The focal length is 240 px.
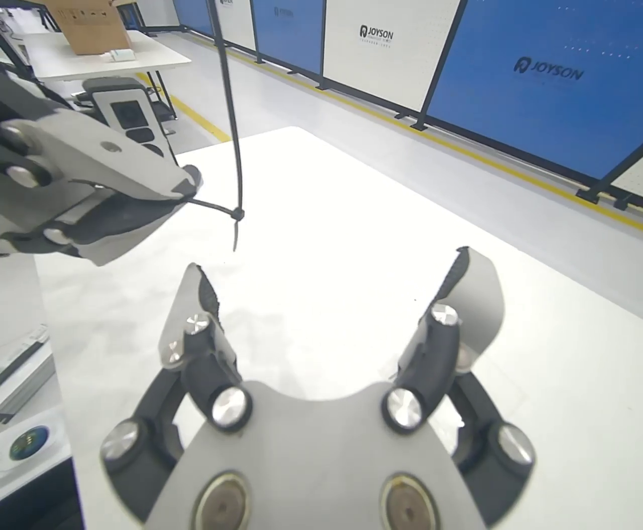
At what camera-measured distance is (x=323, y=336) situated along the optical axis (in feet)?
0.889

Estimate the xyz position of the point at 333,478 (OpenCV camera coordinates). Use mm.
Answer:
(2, 45, 45)

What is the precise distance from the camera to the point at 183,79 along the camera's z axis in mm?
2505

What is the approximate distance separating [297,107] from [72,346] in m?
2.580

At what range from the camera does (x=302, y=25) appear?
2.488 m

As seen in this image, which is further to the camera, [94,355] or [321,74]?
[321,74]

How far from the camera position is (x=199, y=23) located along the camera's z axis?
352.8 cm

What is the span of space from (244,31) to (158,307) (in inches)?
168.29

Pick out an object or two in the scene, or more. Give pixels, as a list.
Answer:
- zip tie [233, 125]
- small block [237, 215]

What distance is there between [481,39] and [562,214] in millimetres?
1369

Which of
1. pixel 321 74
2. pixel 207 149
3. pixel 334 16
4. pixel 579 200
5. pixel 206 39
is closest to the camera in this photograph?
pixel 207 149

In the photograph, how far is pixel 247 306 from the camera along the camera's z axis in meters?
0.287

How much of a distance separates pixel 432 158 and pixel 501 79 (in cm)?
69.1

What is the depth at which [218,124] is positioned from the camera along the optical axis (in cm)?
193.2

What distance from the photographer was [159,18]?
3.543 m

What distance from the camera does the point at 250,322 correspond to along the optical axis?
0.274 meters

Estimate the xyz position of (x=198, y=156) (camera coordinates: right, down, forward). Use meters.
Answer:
(-0.283, -0.222, 0.504)

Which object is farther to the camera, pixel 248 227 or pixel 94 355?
pixel 248 227
